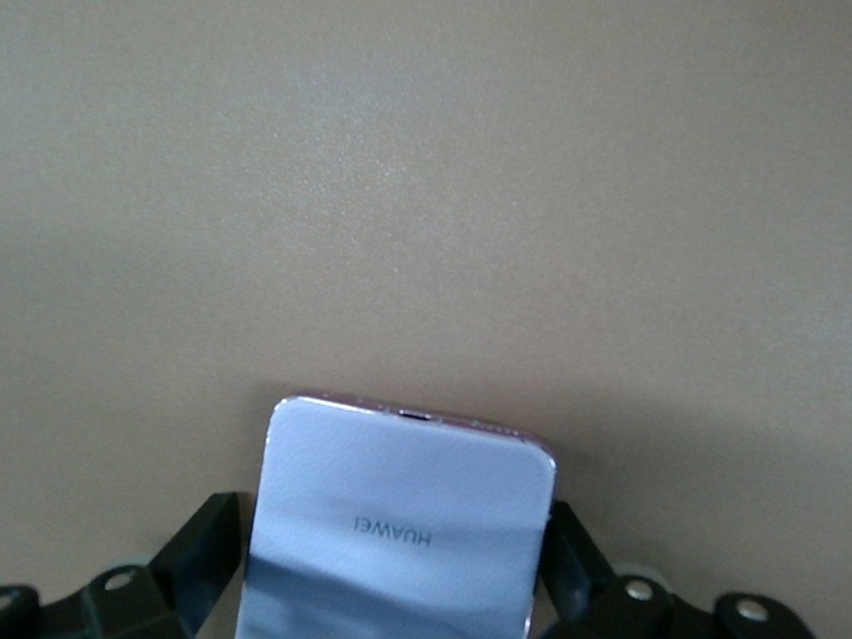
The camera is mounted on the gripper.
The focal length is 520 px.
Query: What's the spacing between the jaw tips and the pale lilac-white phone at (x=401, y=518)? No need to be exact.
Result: 0.04 m
